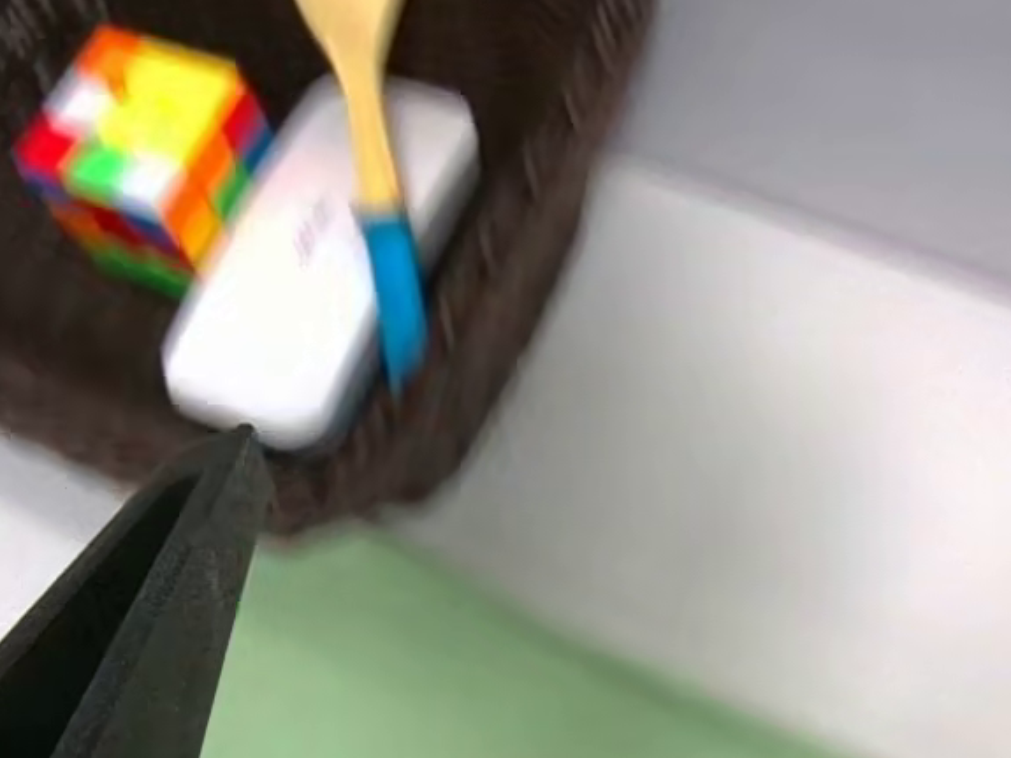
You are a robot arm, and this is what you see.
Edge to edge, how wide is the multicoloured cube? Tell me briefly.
Roughly 7 centimetres.
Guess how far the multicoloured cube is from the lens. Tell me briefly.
Somewhere near 35 centimetres.
